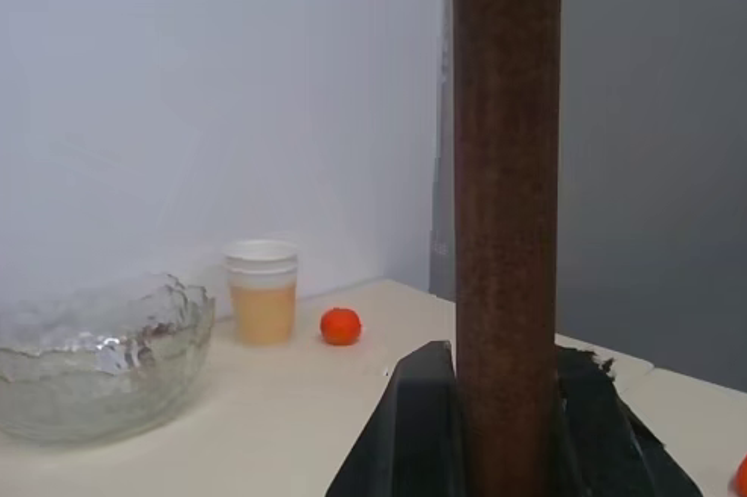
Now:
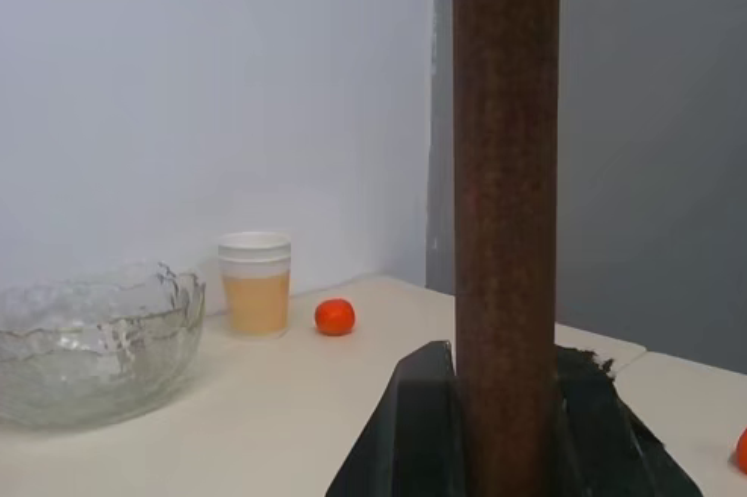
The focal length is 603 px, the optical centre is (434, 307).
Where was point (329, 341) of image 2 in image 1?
[334, 351]
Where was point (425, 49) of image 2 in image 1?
[432, 53]
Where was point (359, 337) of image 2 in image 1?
[364, 346]
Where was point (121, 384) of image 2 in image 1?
[133, 401]
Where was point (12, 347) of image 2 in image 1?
[26, 368]
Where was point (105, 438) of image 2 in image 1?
[116, 455]
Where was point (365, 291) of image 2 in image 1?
[370, 298]
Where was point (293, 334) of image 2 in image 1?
[298, 343]
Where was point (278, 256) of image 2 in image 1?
[285, 268]
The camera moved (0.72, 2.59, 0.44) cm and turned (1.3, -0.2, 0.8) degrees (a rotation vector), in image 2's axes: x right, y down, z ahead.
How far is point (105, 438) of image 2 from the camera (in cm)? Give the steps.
In image 1: (116, 455)
Lens distortion: small
Without the rotation = (116, 455) rotated by (-1.3, 0.2, -0.8) degrees = (119, 474)
Disparity in y = 474 − 438 = 36 px
Pixels from centre = 474 − 307 = 167 px
Depth = (focal length × move down − pixels from centre × move ahead) / disparity = (603 × 2.59 − 167 × 0.44) / 36 = (1561.77 − 73.48) / 36 = 1488.29 / 36 = 41.3 cm
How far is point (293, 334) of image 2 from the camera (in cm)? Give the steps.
In image 1: (298, 343)
Lens distortion: small
Without the rotation = (298, 343) rotated by (-1.3, 0.2, -0.8) degrees = (301, 359)
Disparity in y = 359 − 334 = 25 px
Pixels from centre = 359 − 307 = 52 px
Depth = (focal length × move down − pixels from centre × move ahead) / disparity = (603 × 2.59 − 52 × 0.44) / 25 = (1561.77 − 22.88) / 25 = 1538.89 / 25 = 61.6 cm
